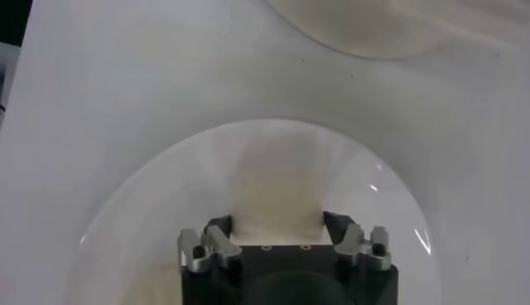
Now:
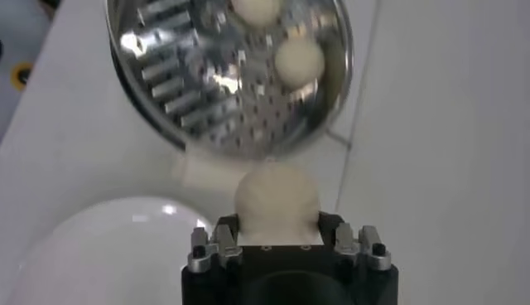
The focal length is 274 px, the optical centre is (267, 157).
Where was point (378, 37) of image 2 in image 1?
out of view
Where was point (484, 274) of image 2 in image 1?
out of view
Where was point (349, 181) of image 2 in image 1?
out of view
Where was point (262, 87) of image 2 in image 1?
out of view
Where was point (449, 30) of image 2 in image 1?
out of view
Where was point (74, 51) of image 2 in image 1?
out of view
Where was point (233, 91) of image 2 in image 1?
out of view
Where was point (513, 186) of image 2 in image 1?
out of view
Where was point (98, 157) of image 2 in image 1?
[186, 55]
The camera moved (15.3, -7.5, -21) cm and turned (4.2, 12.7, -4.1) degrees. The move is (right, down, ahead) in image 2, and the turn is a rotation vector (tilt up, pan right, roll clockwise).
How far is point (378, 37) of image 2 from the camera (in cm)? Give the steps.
Match in image 1: out of view, so can't triangulate
Estimated depth ≈ 67.3 cm
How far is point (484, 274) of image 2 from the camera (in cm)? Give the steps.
Match in image 1: out of view, so can't triangulate
Estimated depth ≈ 36.0 cm
